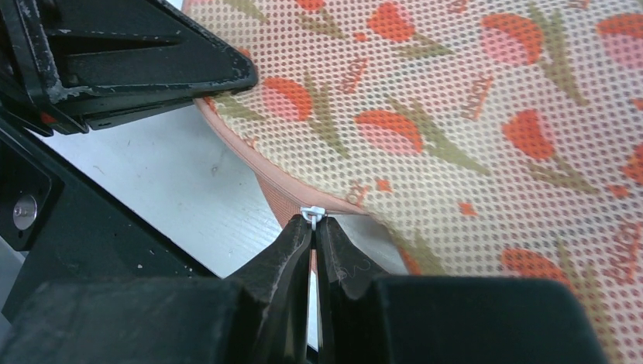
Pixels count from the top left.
| the surface at (527, 337) range from camera (centimeters) | 3 |
| the surface at (503, 80) distance from lens (centimeters) | 13 |
| the surface at (292, 230) depth (from camera) (centimeters) | 12 |
